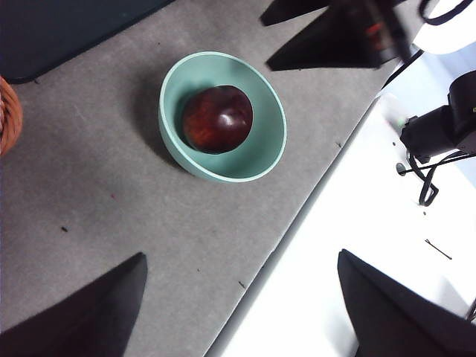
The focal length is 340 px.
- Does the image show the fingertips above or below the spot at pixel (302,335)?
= above
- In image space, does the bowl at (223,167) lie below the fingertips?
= no
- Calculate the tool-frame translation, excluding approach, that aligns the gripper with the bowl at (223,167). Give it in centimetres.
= left 2.1 / down 3.3
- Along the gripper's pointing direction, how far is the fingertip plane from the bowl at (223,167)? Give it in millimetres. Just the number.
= 205
